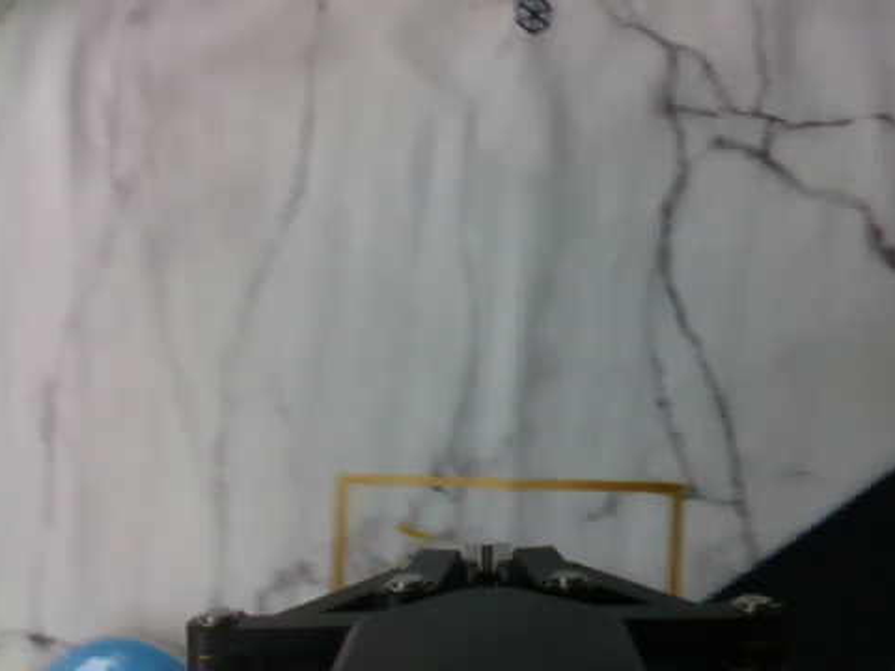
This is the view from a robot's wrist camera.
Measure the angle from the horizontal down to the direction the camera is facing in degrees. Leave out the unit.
82
